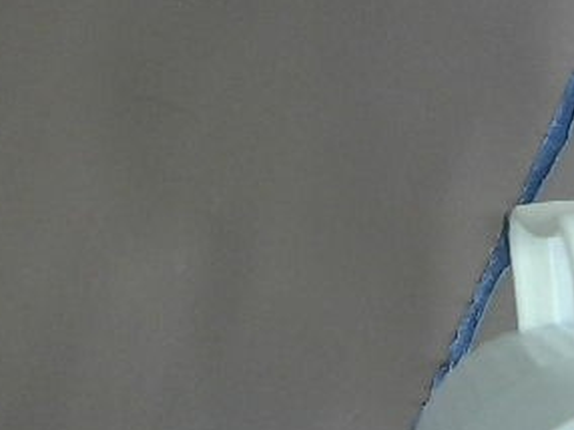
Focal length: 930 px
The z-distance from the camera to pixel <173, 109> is 0.341 meters.
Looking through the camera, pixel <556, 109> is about 0.341 meters away.
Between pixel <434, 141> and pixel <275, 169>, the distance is 0.060 meters.
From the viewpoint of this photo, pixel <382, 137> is 0.344 meters away.
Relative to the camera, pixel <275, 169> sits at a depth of 0.348 meters.
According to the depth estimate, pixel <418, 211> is 0.352 meters from the camera.
